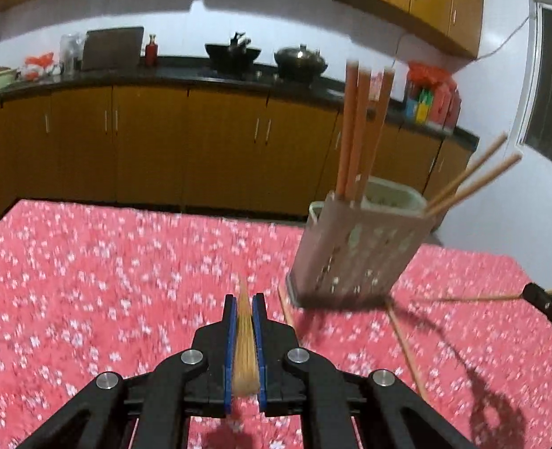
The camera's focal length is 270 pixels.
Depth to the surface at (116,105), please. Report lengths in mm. ~1085 mm
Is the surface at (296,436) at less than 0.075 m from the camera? No
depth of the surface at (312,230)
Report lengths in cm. ~28 cm
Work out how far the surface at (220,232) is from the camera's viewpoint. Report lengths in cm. ~39 cm
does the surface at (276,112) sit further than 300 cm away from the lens No
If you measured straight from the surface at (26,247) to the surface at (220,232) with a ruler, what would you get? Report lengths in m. ~0.29 m
